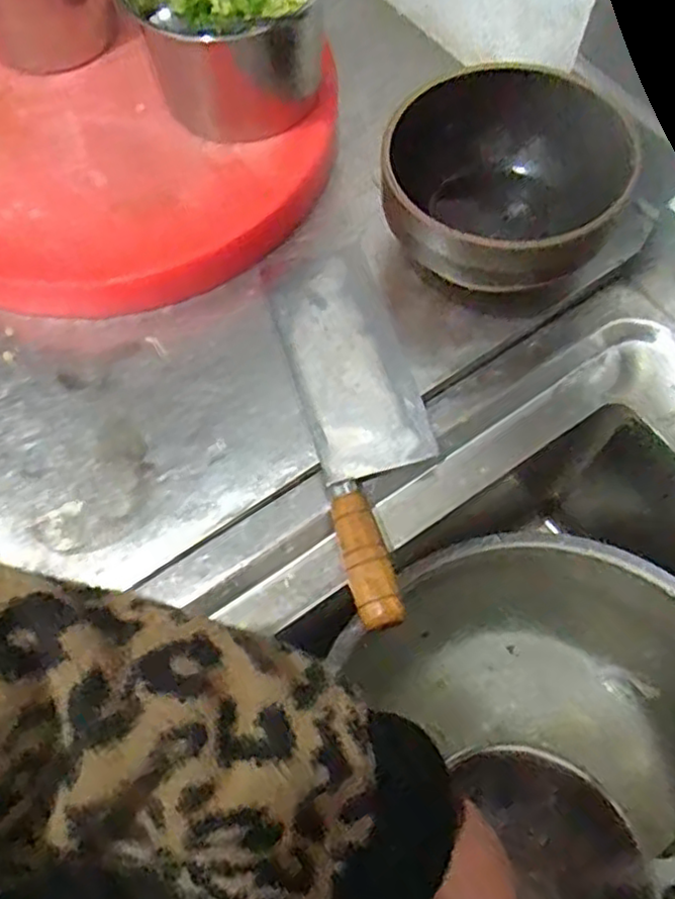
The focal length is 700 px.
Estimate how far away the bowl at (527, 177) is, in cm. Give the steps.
Opposite edges: (381, 174), (640, 174)
Real size ~ 20.2 cm
Size in the image = 640 - 381 = 259 px
Depth = focal length * real size / size in the image = 700 * 20.2 / 259 = 54.6 cm
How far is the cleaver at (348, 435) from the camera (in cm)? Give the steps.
Opposite edges: (302, 259), (403, 620)
Real size ~ 27.8 cm
Size in the image = sqrt((403 - 302)**2 + (620 - 259)**2) = 375 px
Depth = focal length * real size / size in the image = 700 * 27.8 / 375 = 51.9 cm
